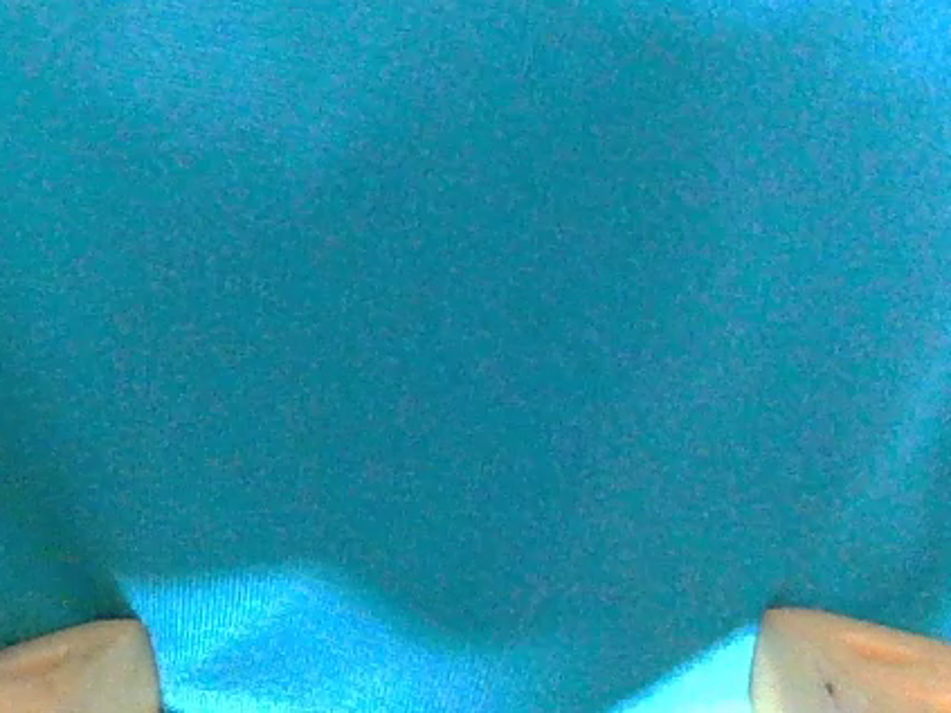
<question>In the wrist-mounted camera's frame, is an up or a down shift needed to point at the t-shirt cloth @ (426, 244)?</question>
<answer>Up.</answer>
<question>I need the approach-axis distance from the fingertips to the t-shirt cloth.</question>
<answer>1.0 cm.</answer>
